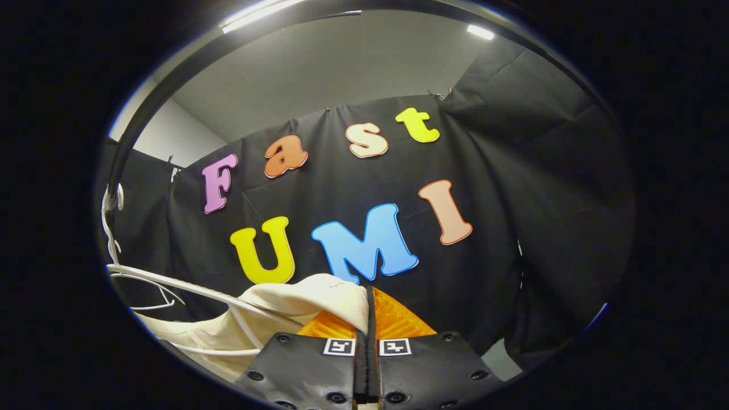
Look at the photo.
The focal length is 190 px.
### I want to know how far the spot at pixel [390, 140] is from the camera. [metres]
0.799 metres.

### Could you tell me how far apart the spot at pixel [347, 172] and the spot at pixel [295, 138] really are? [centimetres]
34.6 centimetres.

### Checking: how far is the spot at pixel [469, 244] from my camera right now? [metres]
0.672 metres.

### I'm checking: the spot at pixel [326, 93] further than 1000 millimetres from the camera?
Yes.

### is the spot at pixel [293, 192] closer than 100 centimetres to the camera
Yes.

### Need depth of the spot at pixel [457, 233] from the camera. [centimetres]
67.5 centimetres.

